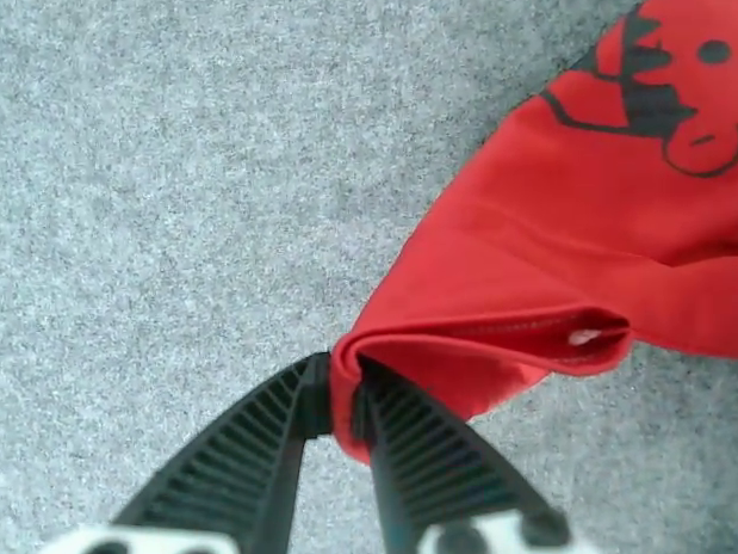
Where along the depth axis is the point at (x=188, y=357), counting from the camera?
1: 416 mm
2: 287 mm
2
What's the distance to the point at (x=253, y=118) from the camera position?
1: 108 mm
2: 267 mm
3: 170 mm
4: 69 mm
2
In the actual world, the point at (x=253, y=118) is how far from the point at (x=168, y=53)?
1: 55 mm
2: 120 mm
1
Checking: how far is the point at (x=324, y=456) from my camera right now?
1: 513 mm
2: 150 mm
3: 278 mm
3
